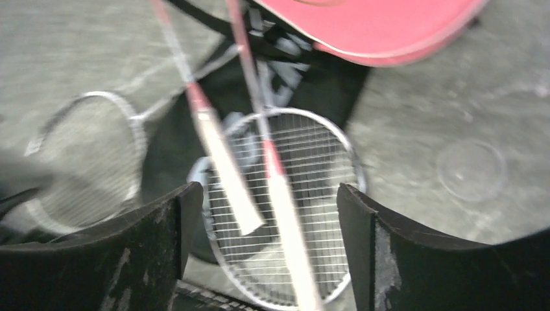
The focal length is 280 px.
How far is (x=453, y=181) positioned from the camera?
0.31 meters

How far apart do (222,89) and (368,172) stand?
220 millimetres

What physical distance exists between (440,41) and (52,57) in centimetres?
58.3

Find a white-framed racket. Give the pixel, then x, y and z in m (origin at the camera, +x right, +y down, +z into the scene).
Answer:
(285, 214), at (0.006, 0.067, 0.317)

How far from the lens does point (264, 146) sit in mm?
331

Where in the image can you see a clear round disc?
(471,170)

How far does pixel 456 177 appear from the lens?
1.028 feet

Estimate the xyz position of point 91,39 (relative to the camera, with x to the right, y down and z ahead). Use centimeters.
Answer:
(-31.0, -18.8, 45.7)

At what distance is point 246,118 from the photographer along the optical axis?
0.36m

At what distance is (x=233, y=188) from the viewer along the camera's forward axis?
13.05 inches

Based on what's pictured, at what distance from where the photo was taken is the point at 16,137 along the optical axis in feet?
1.58

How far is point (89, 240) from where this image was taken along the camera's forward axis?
7.3cm

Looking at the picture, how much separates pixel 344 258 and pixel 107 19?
0.51m

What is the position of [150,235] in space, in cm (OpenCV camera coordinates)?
(-4.1, 2.6, 8.9)

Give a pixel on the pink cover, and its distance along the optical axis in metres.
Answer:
[376,26], 0.288 metres

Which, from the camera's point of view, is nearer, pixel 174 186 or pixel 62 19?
pixel 174 186

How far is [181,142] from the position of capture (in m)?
0.39

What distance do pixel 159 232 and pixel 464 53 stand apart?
0.37m

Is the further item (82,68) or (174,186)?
(82,68)
